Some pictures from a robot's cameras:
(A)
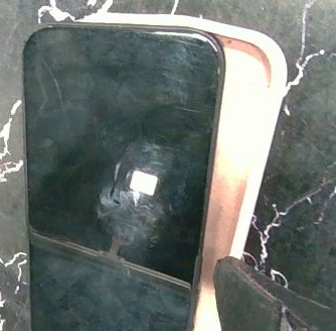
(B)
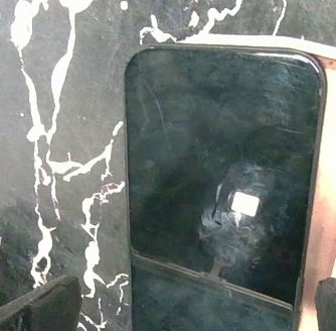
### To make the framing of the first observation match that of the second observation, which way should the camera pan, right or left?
Left.

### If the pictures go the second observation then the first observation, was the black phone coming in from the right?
Yes.

